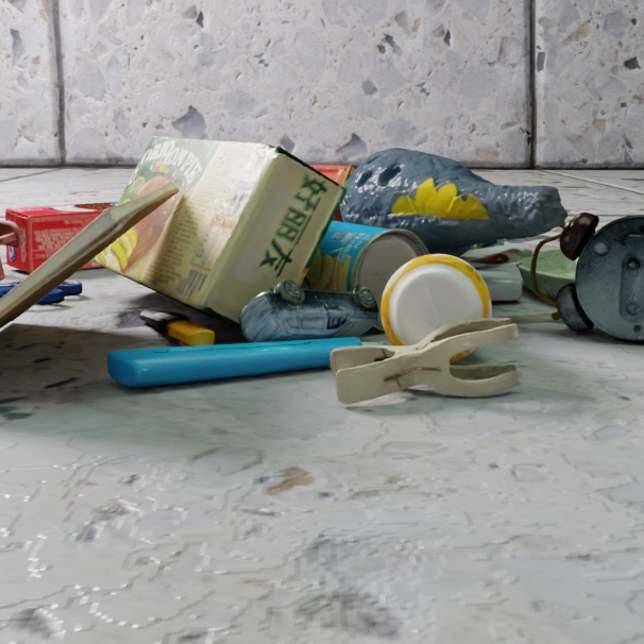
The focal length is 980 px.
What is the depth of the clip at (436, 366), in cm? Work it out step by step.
Opposite edges: (334, 378), (517, 368)
Real size across the line of sight: about 9.6 cm
Size in pixels = sqrt((517 - 334)^2 + (378 - 368)^2) = 183 px
Depth = focal length * real size / size in pixels = 980 * 9.6 / 183 = 51.4 cm
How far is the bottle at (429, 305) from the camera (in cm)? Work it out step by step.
Opposite edges: (379, 317), (484, 280)
Real size across the line of sight: about 6.7 cm
Size in pixels = sqrt((484 - 379)^2 + (317 - 280)^2) = 111 px
Depth = focal length * real size / size in pixels = 980 * 6.7 / 111 = 59.2 cm
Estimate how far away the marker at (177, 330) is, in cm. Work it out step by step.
Opposite edges: (141, 311), (212, 344)
Real size across the line of sight: about 5.1 cm
Size in pixels = sqrt((212 - 141)^2 + (344 - 311)^2) = 78 px
Depth = focal length * real size / size in pixels = 980 * 5.1 / 78 = 64.1 cm
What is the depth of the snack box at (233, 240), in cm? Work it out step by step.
Opposite edges: (124, 188), (306, 273)
Real size across the line of sight: about 14.4 cm
Size in pixels = sqrt((306 - 124)^2 + (273 - 188)^2) = 201 px
Depth = focal length * real size / size in pixels = 980 * 14.4 / 201 = 70.2 cm
